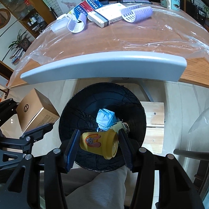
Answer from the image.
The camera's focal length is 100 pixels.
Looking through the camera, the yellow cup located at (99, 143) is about 9.8 cm away.
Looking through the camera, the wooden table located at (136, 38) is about 12.5 cm away.
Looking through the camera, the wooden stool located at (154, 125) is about 41.2 cm away.
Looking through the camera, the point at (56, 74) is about 13.9 cm away.
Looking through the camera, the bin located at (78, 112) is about 32.8 cm away.
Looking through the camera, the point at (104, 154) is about 9.4 cm away.
